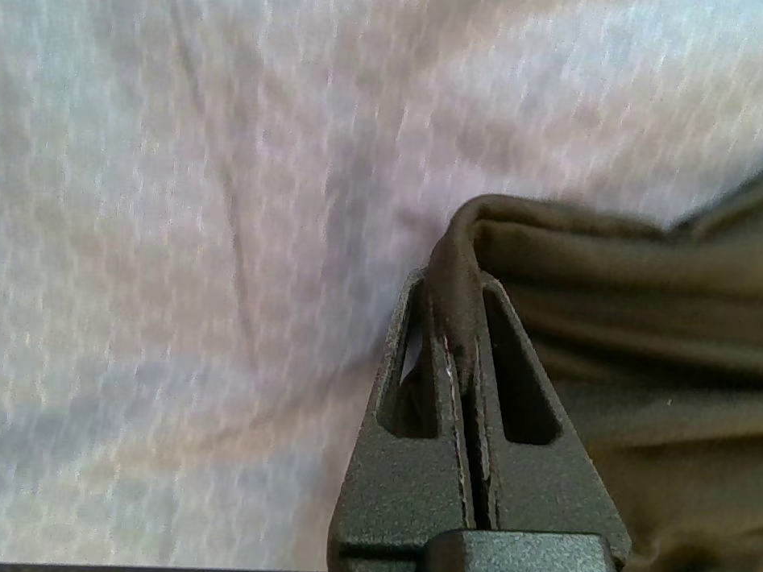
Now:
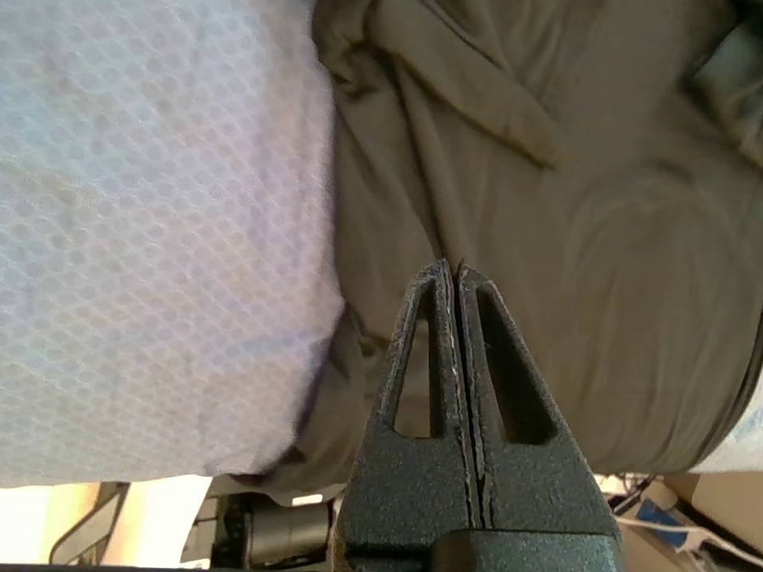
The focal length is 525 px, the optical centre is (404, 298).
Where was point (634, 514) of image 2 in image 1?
out of view
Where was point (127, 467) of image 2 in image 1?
out of view
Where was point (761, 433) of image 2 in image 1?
out of view
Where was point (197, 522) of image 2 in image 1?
out of view
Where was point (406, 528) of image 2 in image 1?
on the gripper
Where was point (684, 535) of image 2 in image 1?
out of view
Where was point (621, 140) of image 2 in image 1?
out of view
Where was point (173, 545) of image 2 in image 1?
out of view
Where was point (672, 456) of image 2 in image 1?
out of view
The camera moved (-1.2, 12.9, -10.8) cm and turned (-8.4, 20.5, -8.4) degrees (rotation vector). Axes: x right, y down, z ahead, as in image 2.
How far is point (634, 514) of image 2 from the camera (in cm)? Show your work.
Same point in image 1: out of view, so can't triangulate
Estimated depth ≈ 130.9 cm
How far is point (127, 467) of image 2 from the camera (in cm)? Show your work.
Same point in image 1: out of view, so can't triangulate
Estimated depth ≈ 26.1 cm
